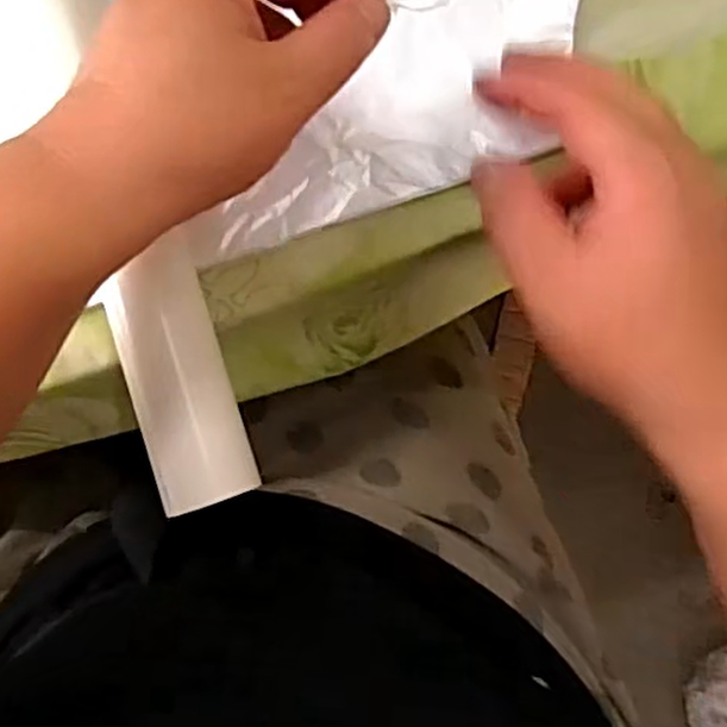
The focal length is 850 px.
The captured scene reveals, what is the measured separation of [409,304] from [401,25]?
0.139 meters

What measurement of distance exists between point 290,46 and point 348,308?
174 millimetres

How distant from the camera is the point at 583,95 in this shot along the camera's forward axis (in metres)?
0.303

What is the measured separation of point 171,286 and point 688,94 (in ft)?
0.784

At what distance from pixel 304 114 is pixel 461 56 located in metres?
0.136

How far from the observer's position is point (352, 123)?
14.70 inches

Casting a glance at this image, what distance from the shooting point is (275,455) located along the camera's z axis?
48.5 cm

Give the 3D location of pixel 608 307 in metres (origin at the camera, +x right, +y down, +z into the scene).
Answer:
(0.079, -0.019, 0.290)

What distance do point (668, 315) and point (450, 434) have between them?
0.644 feet

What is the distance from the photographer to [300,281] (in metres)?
0.369

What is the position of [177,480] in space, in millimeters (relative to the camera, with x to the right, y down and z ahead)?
(-73, 44, 325)

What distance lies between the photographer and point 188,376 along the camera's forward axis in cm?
33.3

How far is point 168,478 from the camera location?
1.067ft

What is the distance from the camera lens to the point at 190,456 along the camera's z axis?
326mm

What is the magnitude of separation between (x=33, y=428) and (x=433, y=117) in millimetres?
231

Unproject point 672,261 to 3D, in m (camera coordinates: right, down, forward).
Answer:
(0.097, -0.033, 0.282)

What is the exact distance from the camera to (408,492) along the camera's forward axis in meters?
0.443

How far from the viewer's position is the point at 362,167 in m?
0.370
